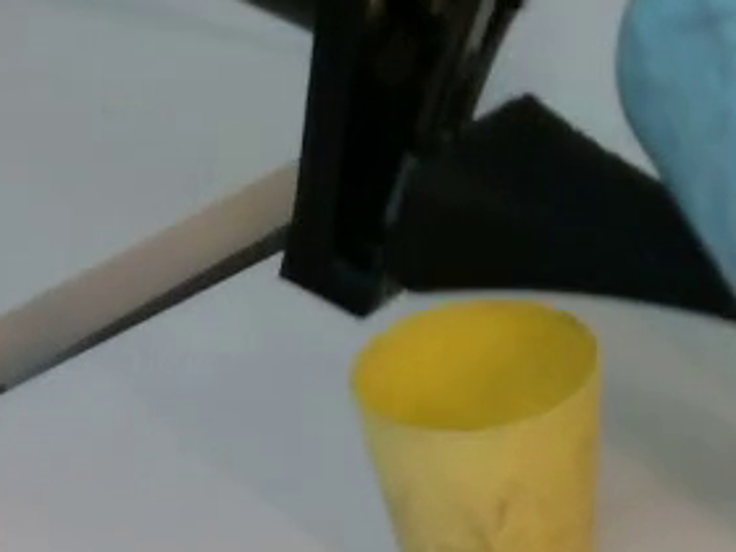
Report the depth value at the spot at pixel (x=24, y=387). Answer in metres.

0.68

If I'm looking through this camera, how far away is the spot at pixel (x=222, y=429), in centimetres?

63

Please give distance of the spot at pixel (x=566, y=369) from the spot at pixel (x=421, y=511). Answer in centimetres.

6

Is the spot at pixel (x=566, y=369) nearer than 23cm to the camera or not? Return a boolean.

False

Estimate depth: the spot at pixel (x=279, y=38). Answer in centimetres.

105

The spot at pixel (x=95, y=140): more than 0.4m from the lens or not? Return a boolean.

True

